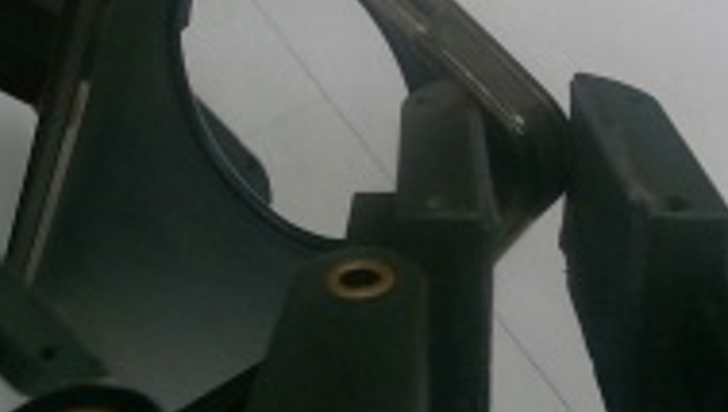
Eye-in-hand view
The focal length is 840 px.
- Find which of the surface at (x=394, y=136) and the surface at (x=456, y=329) lies farther from the camera.
- the surface at (x=394, y=136)
- what depth is the surface at (x=598, y=225) at
[inches]
- about 3.4 inches
- The surface at (x=394, y=136) to the surface at (x=340, y=217), how far, in inches?
- about 1.6 inches
- How far does the camera sit from the surface at (x=344, y=125), in inches?
- about 12.7 inches
